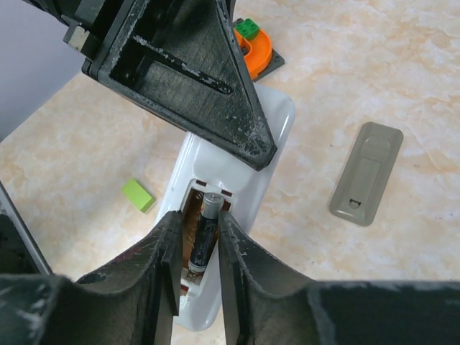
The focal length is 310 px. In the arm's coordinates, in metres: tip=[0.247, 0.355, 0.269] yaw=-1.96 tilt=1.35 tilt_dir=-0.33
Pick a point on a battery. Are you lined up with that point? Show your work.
Battery: at (212, 198)
Where the gripper would land if lowered vertically: (199, 218)
Error right in the image: about 0.008 m
Error up in the image: about 0.007 m
Image right, in the arm's axes = (cos(yaw), sin(yaw)) = (cos(-1.96), sin(-1.96)) = (-0.379, -0.925)
Image up, in the arm's axes = (-sin(yaw), cos(yaw)) = (0.925, -0.379)
Move = error right * image right + error up * image up = 0.008 * (-0.379, -0.925) + 0.007 * (0.925, -0.379) = (0.003, -0.010) m
New position = tip + move = (0.247, 0.355) + (0.003, -0.010) = (0.250, 0.345) m
Distance to move = sqrt(0.003^2 + (-0.010)^2) = 0.010 m
Lined up (within 0.02 m)? 0.010 < 0.02, so yes
